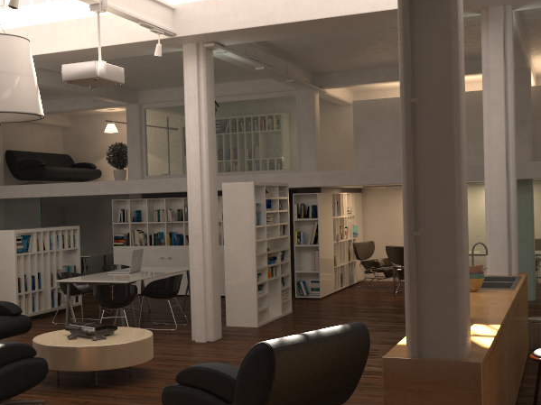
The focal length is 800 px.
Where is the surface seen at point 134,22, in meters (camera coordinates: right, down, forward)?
(-2.00, -2.65, 11.68)

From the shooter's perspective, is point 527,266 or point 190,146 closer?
point 190,146

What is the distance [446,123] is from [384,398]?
2027mm

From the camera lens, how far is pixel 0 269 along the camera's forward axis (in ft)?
51.8

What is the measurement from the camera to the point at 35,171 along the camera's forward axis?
74.7ft

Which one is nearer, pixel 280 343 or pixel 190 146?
pixel 280 343

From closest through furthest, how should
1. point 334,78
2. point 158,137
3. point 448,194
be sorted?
point 448,194 < point 334,78 < point 158,137

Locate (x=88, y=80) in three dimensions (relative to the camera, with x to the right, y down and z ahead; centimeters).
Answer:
(-239, -161, 1043)

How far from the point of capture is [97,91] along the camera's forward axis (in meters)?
19.0

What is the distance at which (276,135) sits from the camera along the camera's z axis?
19823mm

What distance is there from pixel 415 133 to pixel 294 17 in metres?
6.61

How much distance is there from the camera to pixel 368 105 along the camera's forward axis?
1944 centimetres

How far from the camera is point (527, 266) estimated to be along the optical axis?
17291 mm

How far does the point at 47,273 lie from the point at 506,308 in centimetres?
1108

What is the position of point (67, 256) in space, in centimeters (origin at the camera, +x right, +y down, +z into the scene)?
(-464, 124, 1796)

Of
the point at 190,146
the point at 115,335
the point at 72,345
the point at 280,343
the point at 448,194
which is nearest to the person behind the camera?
the point at 448,194

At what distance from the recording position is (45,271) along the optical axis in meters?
16.8

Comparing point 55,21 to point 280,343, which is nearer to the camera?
point 280,343

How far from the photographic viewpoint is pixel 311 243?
748 inches

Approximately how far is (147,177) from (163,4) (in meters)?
9.14

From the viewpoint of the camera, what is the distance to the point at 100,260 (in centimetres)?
2592

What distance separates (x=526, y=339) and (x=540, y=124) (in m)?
8.08

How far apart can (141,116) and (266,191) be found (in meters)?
6.48
